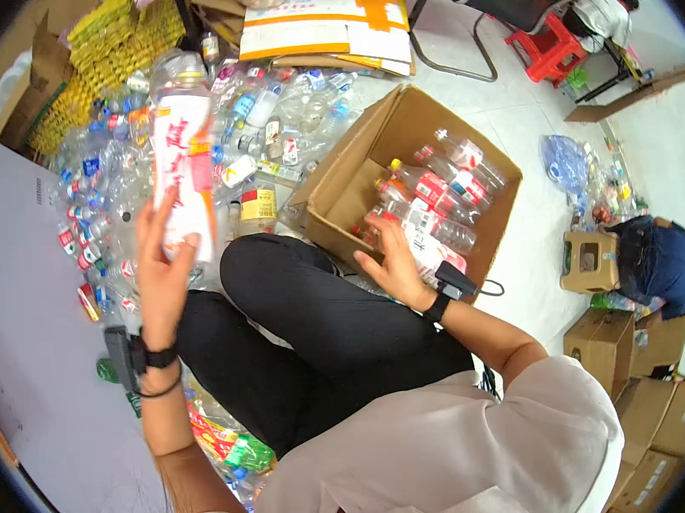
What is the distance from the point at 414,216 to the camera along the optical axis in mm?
555

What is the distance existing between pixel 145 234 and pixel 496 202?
681 millimetres

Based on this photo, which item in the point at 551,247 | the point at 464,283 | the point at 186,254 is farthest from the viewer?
the point at 551,247

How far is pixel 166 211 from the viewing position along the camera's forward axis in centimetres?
22.3

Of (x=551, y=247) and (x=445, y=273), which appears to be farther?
(x=551, y=247)

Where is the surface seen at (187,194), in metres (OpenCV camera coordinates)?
(-0.165, -0.064, 0.239)

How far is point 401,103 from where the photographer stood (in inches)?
21.61

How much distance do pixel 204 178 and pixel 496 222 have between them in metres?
0.565

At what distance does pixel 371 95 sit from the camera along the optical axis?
917 millimetres

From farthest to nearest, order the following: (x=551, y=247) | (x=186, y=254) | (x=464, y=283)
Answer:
(x=551, y=247) → (x=464, y=283) → (x=186, y=254)

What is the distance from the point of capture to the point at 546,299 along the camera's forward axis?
0.999m

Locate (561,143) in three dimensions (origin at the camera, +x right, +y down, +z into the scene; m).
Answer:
(1.203, -0.609, 0.964)

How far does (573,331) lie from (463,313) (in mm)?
1344

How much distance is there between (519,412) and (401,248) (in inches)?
11.29

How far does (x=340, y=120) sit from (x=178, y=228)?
2.509 ft

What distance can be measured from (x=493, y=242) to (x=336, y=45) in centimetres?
85.0

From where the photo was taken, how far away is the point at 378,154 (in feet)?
2.608

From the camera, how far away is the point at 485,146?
506 mm

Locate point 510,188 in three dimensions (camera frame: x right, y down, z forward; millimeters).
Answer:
(399, -160, 519)

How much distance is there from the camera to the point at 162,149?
0.199m

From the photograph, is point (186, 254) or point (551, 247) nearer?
point (186, 254)

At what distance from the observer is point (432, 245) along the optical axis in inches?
20.03
